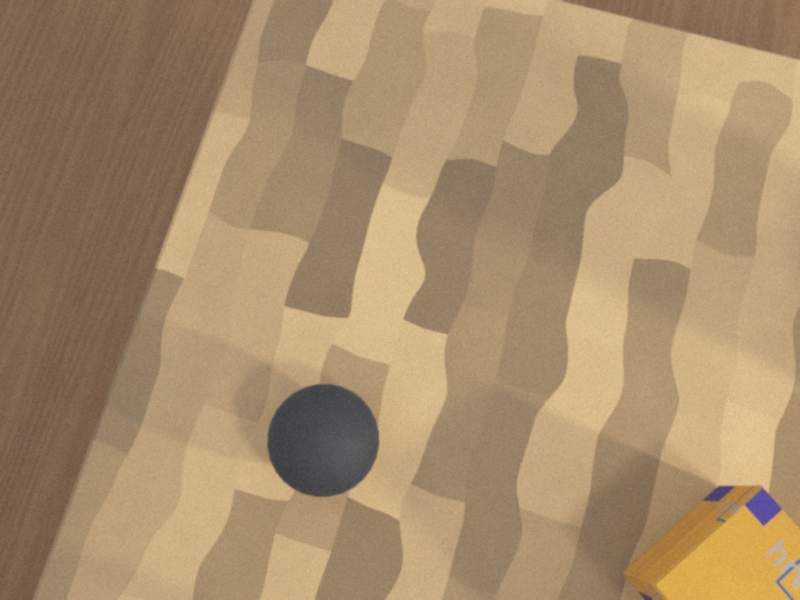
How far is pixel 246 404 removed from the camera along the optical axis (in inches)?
12.12

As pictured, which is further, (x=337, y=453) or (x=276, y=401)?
(x=276, y=401)

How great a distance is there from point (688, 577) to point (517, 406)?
8.4cm

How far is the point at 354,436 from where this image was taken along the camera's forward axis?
0.27 m

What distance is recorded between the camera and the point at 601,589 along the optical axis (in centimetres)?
29.2

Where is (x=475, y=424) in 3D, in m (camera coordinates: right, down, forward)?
(0.029, 0.048, 0.306)

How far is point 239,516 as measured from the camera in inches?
11.75

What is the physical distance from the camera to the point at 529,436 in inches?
11.99

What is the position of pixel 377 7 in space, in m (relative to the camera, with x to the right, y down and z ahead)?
(-0.010, -0.127, 0.346)

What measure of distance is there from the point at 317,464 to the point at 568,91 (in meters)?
0.19

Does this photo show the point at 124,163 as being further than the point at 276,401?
Yes

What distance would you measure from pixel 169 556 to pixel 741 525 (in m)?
0.20

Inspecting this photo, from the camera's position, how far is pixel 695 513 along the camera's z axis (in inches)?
11.41

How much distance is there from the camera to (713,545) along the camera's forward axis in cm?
25.9

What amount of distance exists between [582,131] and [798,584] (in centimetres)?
18.6

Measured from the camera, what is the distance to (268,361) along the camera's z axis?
0.31 metres

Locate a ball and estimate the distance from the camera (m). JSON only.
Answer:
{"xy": [323, 440], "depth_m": 0.265}

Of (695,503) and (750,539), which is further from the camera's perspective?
(695,503)
